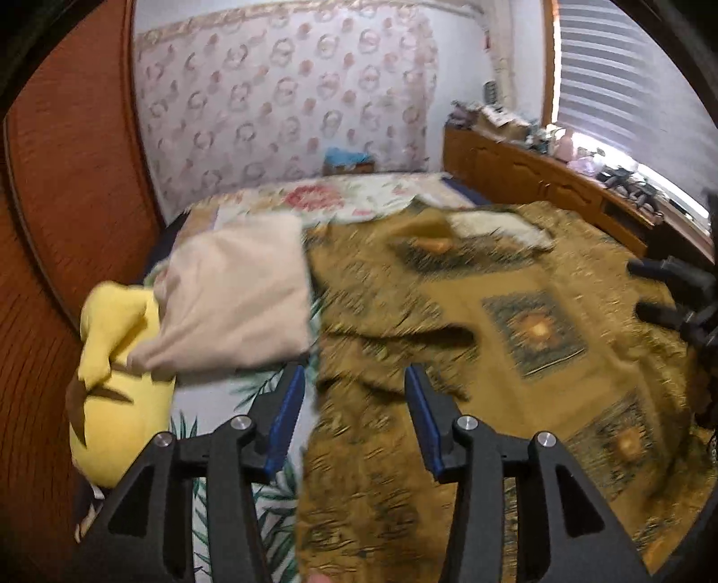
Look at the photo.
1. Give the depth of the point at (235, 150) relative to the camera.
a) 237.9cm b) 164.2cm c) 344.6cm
b) 164.2cm
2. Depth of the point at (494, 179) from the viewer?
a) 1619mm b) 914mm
a) 1619mm
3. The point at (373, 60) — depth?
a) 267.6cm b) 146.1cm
b) 146.1cm
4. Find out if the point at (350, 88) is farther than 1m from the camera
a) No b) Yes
b) Yes
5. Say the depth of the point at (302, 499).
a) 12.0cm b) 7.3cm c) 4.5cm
a) 12.0cm
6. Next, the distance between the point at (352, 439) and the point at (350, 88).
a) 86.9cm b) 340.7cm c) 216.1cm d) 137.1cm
c) 216.1cm
